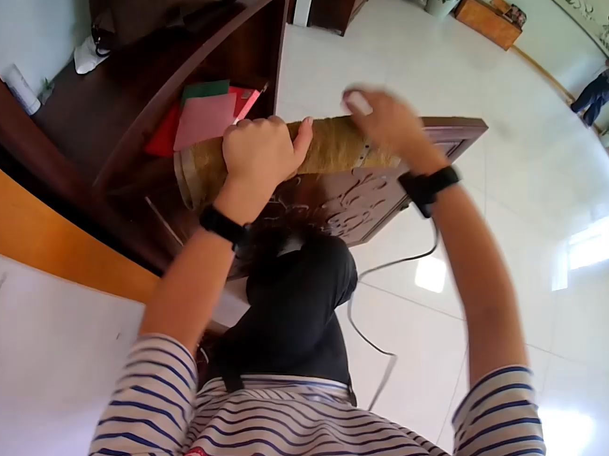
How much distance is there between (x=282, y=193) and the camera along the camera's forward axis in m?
0.502

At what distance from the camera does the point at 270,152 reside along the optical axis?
1.045 feet

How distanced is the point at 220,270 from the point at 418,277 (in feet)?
2.864

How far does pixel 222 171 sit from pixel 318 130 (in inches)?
5.21

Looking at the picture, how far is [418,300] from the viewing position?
1017 mm

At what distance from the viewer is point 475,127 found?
1.522 ft

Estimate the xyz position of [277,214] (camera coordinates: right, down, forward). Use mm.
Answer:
(-54, -27, 571)

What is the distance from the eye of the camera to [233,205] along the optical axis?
0.317 meters

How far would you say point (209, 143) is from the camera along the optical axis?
0.332 m

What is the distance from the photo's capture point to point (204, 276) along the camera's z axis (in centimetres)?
29.8

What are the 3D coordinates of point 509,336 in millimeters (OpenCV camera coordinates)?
(216, 107, 229)

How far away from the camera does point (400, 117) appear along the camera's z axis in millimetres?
338

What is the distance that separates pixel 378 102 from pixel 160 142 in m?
0.597

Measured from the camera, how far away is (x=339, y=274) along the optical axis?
0.565 meters

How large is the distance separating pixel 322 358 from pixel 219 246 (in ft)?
1.053

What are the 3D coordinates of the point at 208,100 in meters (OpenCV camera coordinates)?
(-0.291, -0.398, 0.789)
